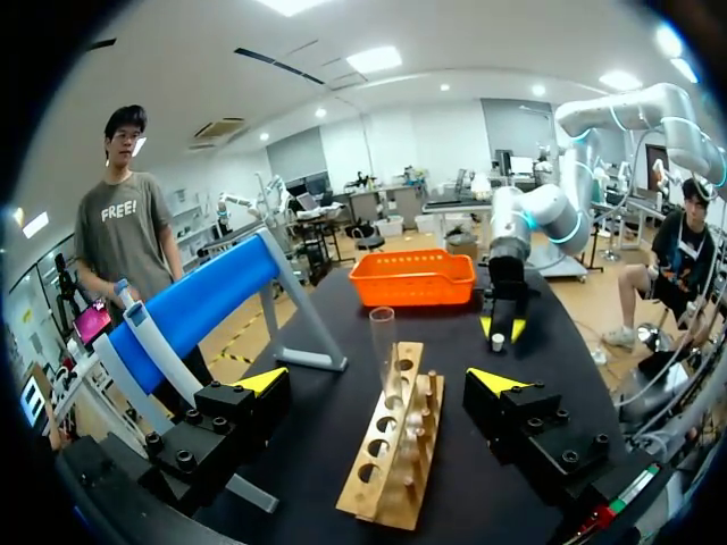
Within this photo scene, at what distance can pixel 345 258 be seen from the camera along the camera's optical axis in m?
3.246

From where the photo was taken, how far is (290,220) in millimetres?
2916

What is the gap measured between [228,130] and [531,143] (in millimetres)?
6033

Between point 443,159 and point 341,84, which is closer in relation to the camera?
point 341,84

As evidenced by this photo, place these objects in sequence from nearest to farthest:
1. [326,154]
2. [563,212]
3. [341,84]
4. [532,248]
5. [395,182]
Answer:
[563,212] < [532,248] < [341,84] < [395,182] < [326,154]

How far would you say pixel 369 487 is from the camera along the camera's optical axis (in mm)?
159

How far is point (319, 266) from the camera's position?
2.864m

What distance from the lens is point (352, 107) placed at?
382.5cm

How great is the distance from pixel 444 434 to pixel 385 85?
4.237 m

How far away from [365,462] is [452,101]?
5625mm

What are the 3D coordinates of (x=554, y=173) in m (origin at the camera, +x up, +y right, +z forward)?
(1.048, 1.705, 1.632)

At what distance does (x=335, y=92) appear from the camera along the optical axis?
288.8 cm

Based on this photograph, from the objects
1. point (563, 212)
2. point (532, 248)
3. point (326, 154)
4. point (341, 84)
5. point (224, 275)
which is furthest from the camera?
point (326, 154)

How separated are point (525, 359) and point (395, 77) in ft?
12.912

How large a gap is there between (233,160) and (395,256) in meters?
5.771

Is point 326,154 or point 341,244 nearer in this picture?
point 341,244

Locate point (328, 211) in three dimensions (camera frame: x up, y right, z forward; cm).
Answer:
(72.7, -46.4, 233.4)

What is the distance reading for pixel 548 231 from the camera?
424 millimetres

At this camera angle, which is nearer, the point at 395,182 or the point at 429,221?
the point at 429,221

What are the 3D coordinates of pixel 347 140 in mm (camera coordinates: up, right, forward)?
(3285, -635, 4798)

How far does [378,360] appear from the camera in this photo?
0.672ft

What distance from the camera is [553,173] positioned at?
5.408ft

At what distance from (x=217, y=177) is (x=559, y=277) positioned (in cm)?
606.8
